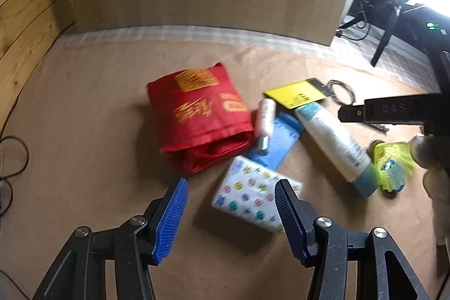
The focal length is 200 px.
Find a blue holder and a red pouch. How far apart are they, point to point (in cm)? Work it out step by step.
Blue holder: pixel (287, 126), depth: about 24.9 cm
Red pouch: pixel (203, 117), depth: about 19.6 cm
Offset in the image plane: about 10.0 cm
Depth offset = 24.9 - 19.6 = 5.3 cm
Straight-line distance = sqrt(offset in the image plane^2 + depth offset^2) = sqrt(10.0^2 + 5.3^2) = 11.3 cm
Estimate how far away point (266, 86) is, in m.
0.27
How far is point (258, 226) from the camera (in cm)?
18.6
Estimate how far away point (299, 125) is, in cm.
24.7
